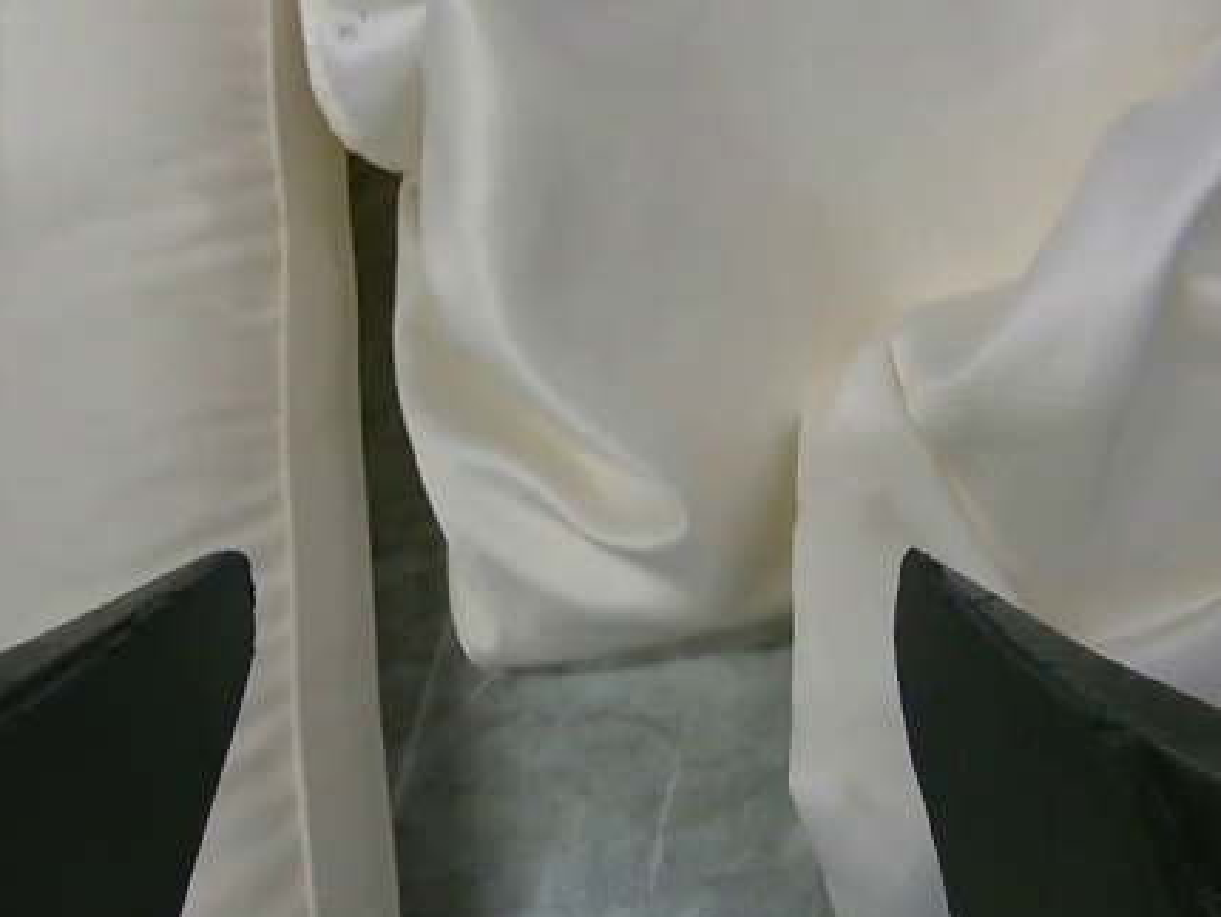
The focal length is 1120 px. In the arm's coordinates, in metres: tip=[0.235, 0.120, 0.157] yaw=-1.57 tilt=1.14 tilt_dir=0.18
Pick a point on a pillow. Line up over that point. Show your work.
Pillow: at (12, 254)
Going straight down, the gripper lands at: (800, 647)
Error right in the image: about -0.188 m
Error up in the image: about 0.101 m
Image right, in the arm's axes = (cos(yaw), sin(yaw)) = (cos(-1.57), sin(-1.57)) = (0.001, -1.000)
Image up, in the arm's axes = (-sin(yaw), cos(yaw)) = (1.000, 0.001)
Move = error right * image right + error up * image up = -0.188 * (0.001, -1.000) + 0.101 * (1.000, 0.001) = (0.101, 0.188) m
New position = tip + move = (0.235, 0.120) + (0.101, 0.188) = (0.336, 0.308) m
Distance to move = sqrt(0.101^2 + 0.188^2) = 0.213 m
Already lined up (within 0.02 m)? 0.213 >= 0.02, so no
